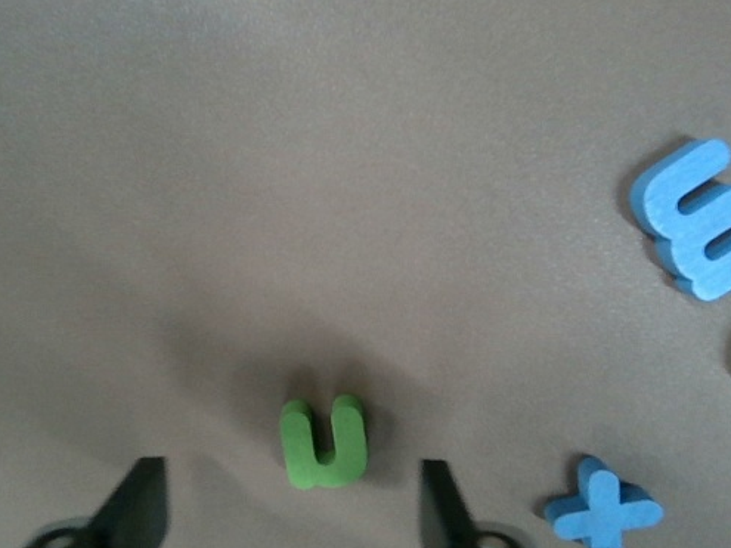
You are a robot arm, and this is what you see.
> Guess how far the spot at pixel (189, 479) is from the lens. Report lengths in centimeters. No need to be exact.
16 cm
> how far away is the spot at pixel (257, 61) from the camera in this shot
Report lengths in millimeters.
143 mm
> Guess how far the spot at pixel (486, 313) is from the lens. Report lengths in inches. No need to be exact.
6 in
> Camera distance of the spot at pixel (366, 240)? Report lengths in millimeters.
152 mm
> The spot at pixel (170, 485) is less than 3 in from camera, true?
no
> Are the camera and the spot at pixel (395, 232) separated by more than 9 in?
no
